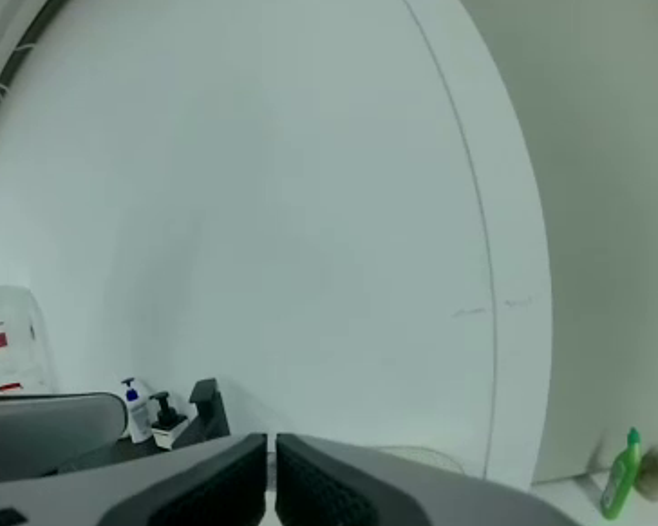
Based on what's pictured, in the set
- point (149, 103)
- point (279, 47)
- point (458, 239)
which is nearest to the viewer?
point (458, 239)

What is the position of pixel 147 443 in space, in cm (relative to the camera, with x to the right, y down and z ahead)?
(-42.4, 43.9, 47.3)

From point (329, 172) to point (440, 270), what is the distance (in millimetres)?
228

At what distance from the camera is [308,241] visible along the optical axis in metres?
0.454

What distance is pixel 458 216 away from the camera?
15.85 inches

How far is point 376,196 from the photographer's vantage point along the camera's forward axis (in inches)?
16.88

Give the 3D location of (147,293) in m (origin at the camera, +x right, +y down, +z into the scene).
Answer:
(-0.420, 0.066, 0.538)

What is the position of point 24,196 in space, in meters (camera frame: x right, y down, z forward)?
(-1.266, -0.343, 0.710)

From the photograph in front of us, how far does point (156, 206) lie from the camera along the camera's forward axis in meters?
0.525

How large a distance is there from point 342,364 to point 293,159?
35.8 centimetres

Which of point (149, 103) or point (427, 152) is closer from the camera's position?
point (427, 152)

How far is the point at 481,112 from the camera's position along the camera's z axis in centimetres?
38.7

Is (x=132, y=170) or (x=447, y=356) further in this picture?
(x=132, y=170)

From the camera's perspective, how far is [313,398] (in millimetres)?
458

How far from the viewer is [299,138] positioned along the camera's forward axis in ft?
1.485

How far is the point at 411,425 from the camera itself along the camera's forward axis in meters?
0.421

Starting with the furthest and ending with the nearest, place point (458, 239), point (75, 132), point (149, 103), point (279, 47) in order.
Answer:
1. point (75, 132)
2. point (149, 103)
3. point (279, 47)
4. point (458, 239)

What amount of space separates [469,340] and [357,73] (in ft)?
1.520

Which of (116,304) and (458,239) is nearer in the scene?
(458,239)

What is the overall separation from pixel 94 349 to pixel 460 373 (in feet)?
3.065

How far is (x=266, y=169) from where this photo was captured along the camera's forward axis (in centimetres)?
46.7

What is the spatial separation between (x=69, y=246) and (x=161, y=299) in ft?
1.514

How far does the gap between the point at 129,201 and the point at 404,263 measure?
2.046ft
